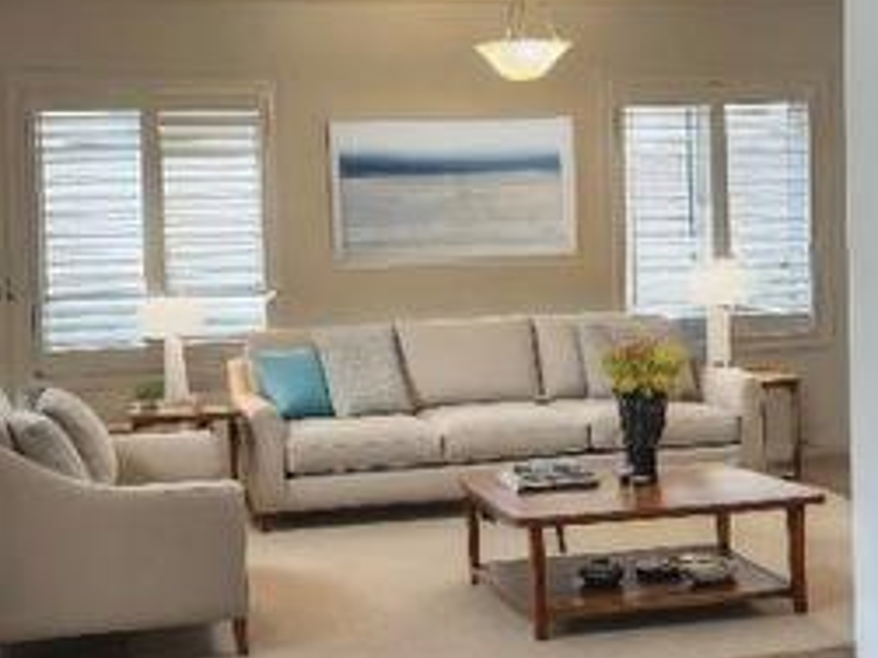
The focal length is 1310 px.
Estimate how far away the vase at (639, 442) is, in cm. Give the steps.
Edge pixels: (640, 390), (640, 484)
True size ≈ 35.7 cm
Size in pixels = 484 - 390 = 94 px
Depth = focal length · true size / size in pixels = 1310 · 35.7 / 94 = 497.5 cm
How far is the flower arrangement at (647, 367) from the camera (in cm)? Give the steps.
Edge pixels: (605, 367), (690, 367)
True size ≈ 32.9 cm
Size in pixels = 690 - 605 = 85 px
Depth = focal length · true size / size in pixels = 1310 · 32.9 / 85 = 507.0 cm
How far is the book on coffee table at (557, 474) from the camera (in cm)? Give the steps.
Edge pixels: (503, 478), (597, 472)
True size ≈ 35.8 cm
Size in pixels = √((597 - 503)² + (478 - 472)²) = 94 px
Depth = focal length · true size / size in pixels = 1310 · 35.8 / 94 = 498.9 cm
